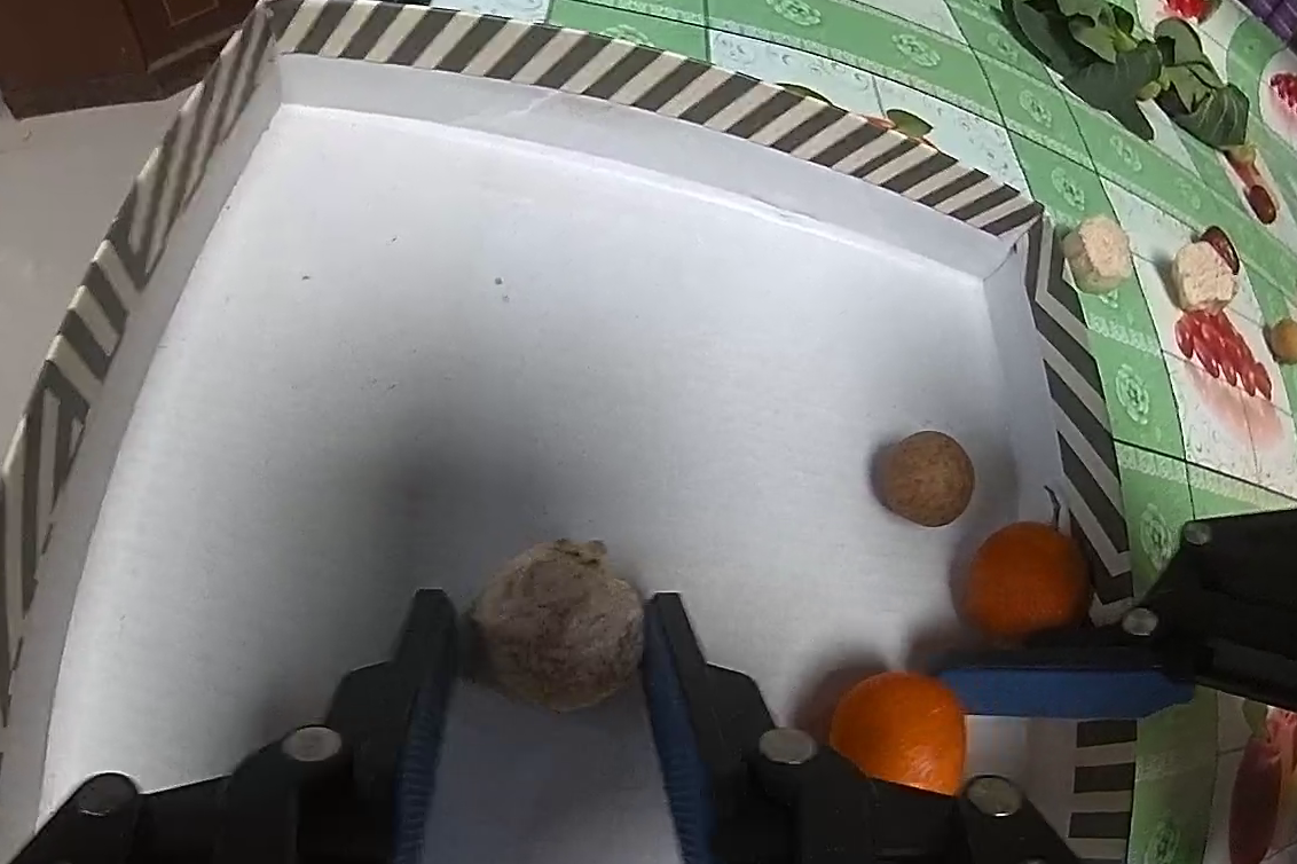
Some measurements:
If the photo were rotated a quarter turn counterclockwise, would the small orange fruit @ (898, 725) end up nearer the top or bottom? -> Top
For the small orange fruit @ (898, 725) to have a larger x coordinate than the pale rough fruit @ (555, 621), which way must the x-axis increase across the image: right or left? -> Right
